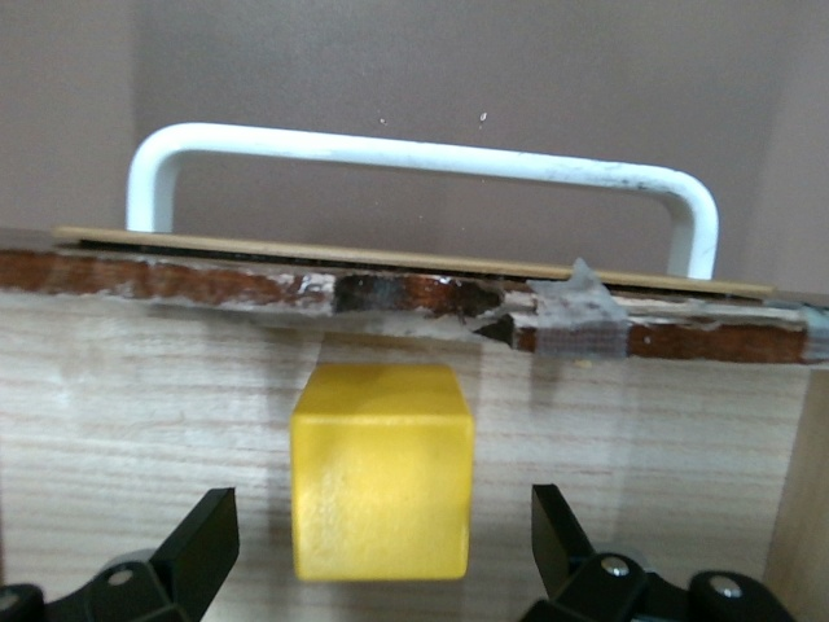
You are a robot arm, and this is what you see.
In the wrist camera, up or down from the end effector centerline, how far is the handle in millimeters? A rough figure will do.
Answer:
Offset is 104 mm up.
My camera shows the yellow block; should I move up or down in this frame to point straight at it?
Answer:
Camera frame says up.
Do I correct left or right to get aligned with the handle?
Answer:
Should be left.
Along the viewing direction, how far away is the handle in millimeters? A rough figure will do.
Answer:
Maybe 132 mm.
